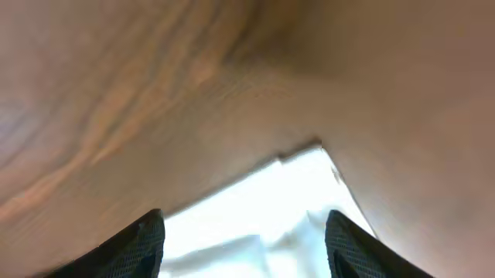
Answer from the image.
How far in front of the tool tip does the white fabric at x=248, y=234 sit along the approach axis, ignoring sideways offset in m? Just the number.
0.076
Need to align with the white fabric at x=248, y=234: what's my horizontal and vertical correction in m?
0.002 right, 0.079 down
